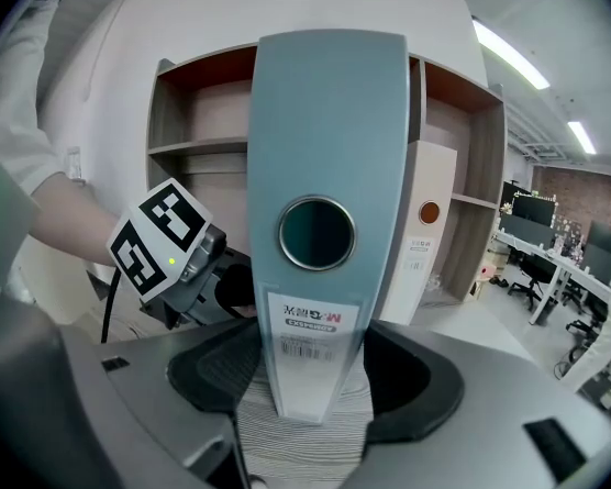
* **the white binder @ x=428, y=246 / the spot at x=430, y=253 distance:** 11 mm
* **the spot at x=430, y=253 depth (from camera):** 185 mm
* **foreground pick, the white binder @ x=428, y=246 vs the spot at x=308, y=281:** the spot at x=308, y=281
* **depth gap the spot at x=450, y=162 vs the spot at x=260, y=266:** 73 mm
* **dist the spot at x=308, y=281 to the spot at x=193, y=182:** 546 mm
* **the spot at x=193, y=182 camera depth:** 442 mm
* **the spot at x=259, y=334 compared to the spot at x=246, y=114, nearer:** the spot at x=259, y=334
* **3D distance between the spot at x=260, y=266 and the spot at x=259, y=334:** 48 mm
